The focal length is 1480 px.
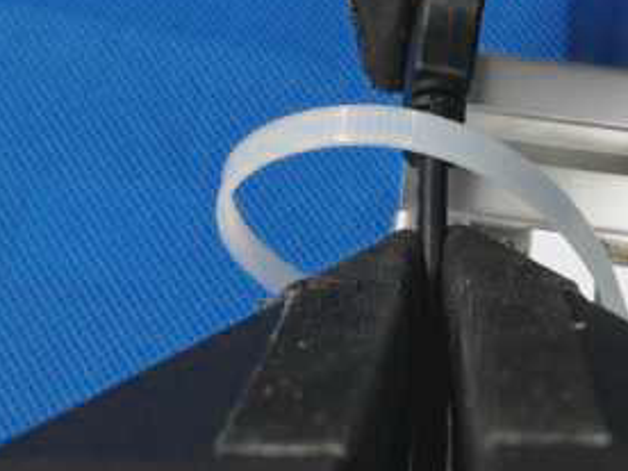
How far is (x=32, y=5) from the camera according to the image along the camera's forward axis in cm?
26.0

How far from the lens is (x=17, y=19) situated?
25.9 centimetres

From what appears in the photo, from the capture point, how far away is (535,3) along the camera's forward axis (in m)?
0.260

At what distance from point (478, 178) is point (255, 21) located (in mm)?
70

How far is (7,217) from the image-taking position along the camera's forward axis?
0.788 ft

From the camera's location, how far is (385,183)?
0.242 metres

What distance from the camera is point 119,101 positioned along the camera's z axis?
251 millimetres

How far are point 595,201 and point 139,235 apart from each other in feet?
0.246

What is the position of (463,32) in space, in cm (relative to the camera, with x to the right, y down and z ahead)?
(1.7, -2.3, 17.0)

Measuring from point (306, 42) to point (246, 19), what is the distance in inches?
0.45

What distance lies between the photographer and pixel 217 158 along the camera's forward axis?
0.245m

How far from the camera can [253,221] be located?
0.240m

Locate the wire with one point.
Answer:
[442, 178]

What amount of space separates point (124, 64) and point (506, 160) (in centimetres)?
10.7

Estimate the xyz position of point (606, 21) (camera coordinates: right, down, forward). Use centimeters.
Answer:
(5.2, -3.8, 25.7)
